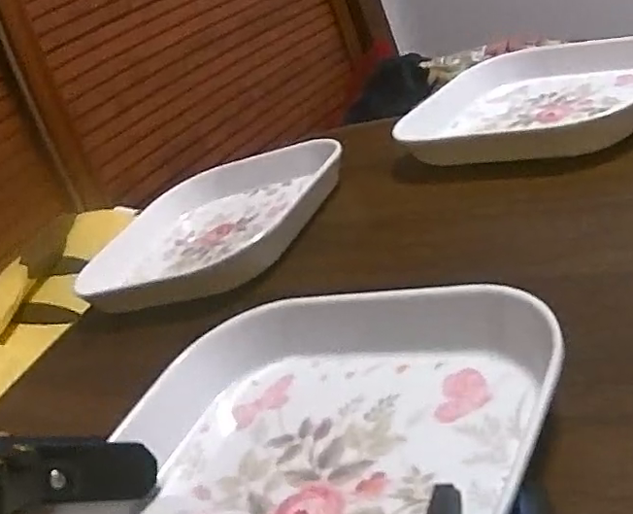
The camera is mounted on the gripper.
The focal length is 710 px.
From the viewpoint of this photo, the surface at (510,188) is 0.33m away.
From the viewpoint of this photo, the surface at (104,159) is 0.98m away.
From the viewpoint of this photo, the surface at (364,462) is 0.18m away.
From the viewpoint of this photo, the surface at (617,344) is 0.20m away.
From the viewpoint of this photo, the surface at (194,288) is 0.35m away.
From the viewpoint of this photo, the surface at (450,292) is 0.20m away.
